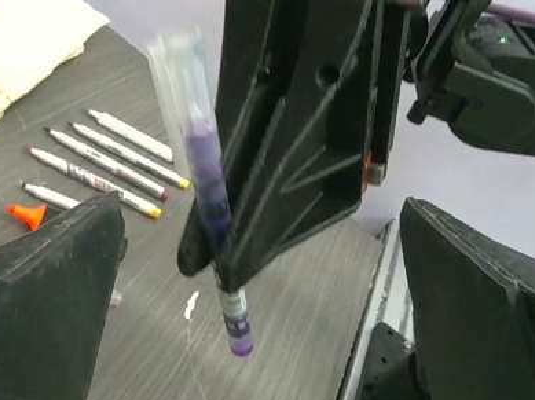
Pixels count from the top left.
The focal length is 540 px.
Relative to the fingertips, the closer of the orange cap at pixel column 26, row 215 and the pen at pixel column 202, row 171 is the pen.
